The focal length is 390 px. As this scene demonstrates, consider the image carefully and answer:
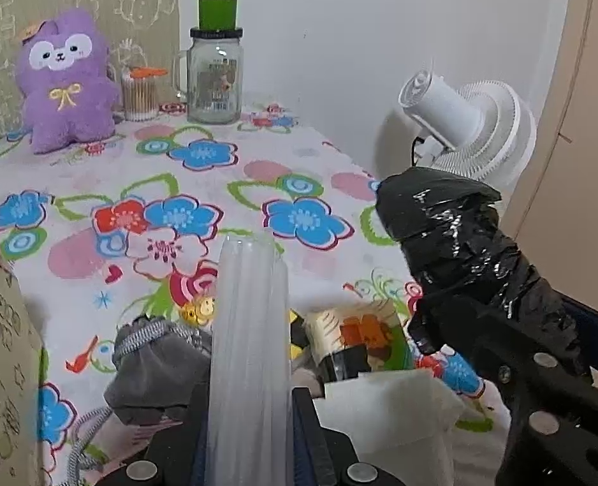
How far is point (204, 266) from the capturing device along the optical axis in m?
0.292

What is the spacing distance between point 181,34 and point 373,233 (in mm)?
478

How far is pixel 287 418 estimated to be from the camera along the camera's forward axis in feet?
0.335

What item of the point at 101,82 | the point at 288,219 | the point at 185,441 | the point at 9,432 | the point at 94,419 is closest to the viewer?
the point at 185,441

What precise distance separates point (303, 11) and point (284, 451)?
729 millimetres

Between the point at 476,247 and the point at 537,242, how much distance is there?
48.59 inches

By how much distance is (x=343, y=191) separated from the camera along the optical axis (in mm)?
423

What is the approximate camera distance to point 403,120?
885 millimetres

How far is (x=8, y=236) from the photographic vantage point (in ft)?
0.967

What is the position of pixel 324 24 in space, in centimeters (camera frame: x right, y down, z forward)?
(6.0, -42.0, 67.0)

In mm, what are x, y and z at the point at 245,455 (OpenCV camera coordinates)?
(-13, 54, 89)

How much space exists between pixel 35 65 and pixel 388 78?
682 millimetres

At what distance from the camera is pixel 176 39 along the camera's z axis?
0.574m

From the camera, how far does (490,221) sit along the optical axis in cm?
14.3

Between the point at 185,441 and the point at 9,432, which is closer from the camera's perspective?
the point at 185,441

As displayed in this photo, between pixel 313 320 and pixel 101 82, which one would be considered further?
pixel 101 82

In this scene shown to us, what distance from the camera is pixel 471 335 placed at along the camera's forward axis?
11.8cm
